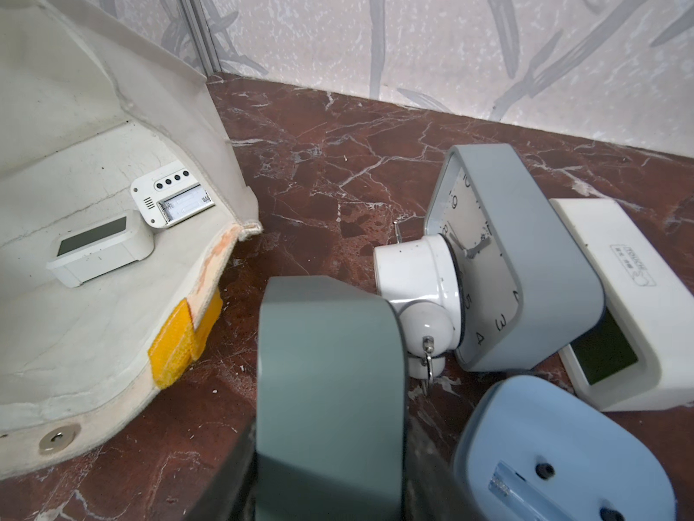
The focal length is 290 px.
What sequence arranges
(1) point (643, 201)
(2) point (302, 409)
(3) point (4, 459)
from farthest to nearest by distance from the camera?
(1) point (643, 201) > (3) point (4, 459) > (2) point (302, 409)

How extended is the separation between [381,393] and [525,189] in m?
0.178

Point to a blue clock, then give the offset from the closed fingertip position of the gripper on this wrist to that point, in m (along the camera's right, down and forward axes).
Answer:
[553, 451], offset (0.118, 0.047, 0.072)

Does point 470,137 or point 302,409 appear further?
point 470,137

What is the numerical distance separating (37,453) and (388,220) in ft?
1.020

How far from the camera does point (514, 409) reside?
0.592 feet

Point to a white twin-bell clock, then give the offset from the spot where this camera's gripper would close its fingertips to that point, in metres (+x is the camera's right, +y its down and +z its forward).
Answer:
[419, 279], offset (0.052, -0.039, 0.098)

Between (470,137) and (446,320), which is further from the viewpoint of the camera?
(470,137)

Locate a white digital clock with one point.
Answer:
[643,306]

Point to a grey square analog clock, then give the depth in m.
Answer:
(507, 252), 0.168 m

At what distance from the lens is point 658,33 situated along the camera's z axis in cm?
34.6

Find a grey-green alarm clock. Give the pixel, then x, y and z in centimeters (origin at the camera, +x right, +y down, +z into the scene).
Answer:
[328,361], at (-0.5, 2.4, 7.4)

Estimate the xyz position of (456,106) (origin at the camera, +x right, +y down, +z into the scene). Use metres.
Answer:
(0.174, -0.231, 0.484)

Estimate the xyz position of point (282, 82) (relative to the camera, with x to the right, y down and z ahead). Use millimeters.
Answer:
(-134, -341, 596)

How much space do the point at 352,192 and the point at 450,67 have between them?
0.262m

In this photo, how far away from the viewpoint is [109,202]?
283 millimetres

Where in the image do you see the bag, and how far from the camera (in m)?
(34, 352), 0.225 m

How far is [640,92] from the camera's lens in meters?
0.383

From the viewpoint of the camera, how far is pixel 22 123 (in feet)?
0.720

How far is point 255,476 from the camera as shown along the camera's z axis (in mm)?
74

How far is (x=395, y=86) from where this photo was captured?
1.661 feet

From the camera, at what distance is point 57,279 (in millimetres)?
279

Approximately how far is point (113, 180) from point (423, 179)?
33.9 centimetres
